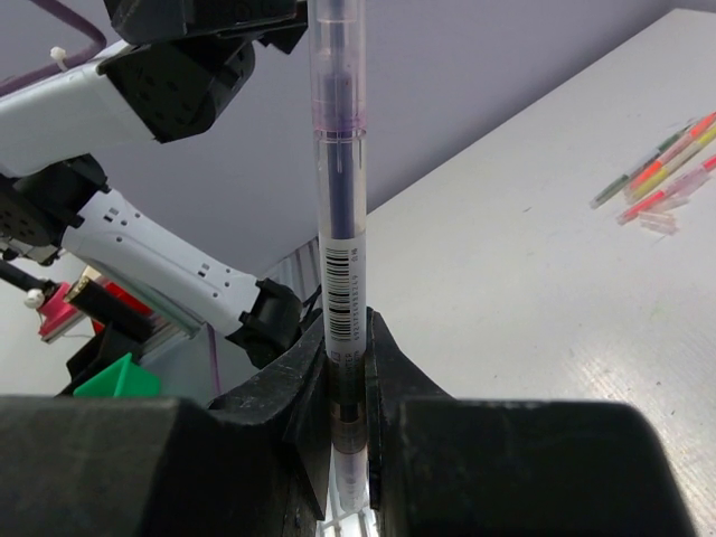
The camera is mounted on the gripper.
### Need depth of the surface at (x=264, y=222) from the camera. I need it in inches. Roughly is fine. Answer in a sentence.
The distance from the camera to the surface at (x=264, y=222) is 31 in.

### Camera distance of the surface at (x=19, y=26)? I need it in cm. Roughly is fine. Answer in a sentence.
Along the camera's viewing axis, the surface at (x=19, y=26) is 55 cm out.

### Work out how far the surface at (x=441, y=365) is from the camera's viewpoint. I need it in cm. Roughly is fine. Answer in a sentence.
The surface at (x=441, y=365) sits 50 cm from the camera.

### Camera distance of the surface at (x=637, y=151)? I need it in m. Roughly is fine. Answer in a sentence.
The range from the camera to the surface at (x=637, y=151) is 0.54 m.

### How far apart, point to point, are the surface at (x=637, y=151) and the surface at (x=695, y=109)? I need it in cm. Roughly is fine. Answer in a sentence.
The real-world distance between the surface at (x=637, y=151) and the surface at (x=695, y=109) is approximately 9 cm.

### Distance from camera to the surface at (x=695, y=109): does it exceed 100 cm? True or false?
false

